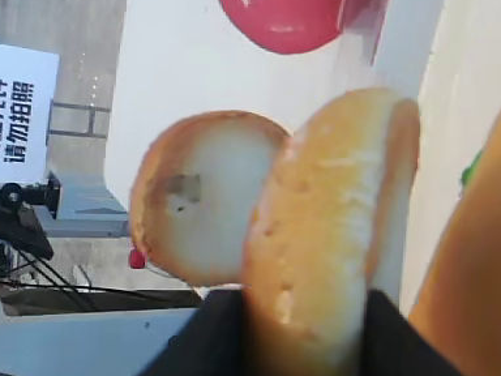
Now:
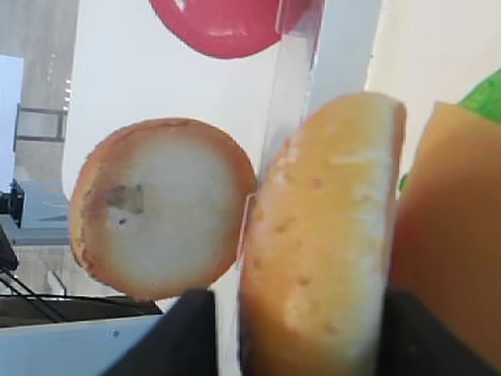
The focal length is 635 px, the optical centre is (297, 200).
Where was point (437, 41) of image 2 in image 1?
[499, 39]
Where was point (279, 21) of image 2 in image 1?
[341, 18]
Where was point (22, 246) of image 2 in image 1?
[54, 237]
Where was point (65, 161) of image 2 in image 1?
[109, 153]
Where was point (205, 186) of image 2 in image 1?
[260, 177]
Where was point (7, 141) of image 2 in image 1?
[39, 135]
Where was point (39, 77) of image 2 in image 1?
[71, 74]
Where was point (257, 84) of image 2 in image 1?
[309, 80]
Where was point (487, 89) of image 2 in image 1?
out of view
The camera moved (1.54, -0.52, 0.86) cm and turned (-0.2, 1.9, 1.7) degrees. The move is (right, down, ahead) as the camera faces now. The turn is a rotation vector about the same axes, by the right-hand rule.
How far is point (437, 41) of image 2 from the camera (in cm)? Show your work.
Match in image 1: (499, 39)
Lens distortion: small
Without the rotation = (499, 39) rotated by (0.2, -1.9, -1.7) degrees = (471, 33)
Parallax in x = 471 - 437 = 34 px
Pixels from centre = 471 - 297 = 174 px
Depth = (focal length * move right - pixels from centre * move ahead) / parallax = (635 * 1.54 - 174 * 0.86) / 34 = (977.9 - 149.64) / 34 = 828.26 / 34 = 24.4 cm
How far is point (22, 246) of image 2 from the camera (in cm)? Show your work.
Match in image 1: (54, 237)
Lens distortion: small
Without the rotation = (54, 237) rotated by (0.2, -1.9, -1.7) degrees = (31, 243)
Parallax in x = 31 - 22 = 9 px, too small to triangulate
Depth by eye ~ 111.4 cm
